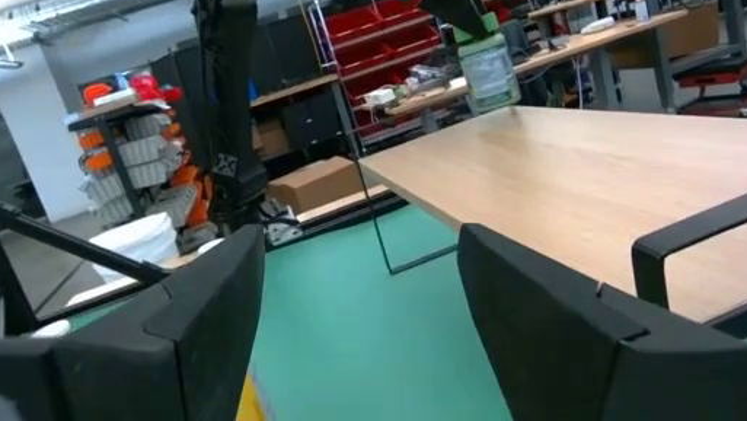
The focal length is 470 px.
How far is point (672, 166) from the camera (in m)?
0.26
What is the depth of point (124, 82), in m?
2.93
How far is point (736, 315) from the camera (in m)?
0.15
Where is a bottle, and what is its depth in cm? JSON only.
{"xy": [484, 69], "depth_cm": 47.9}
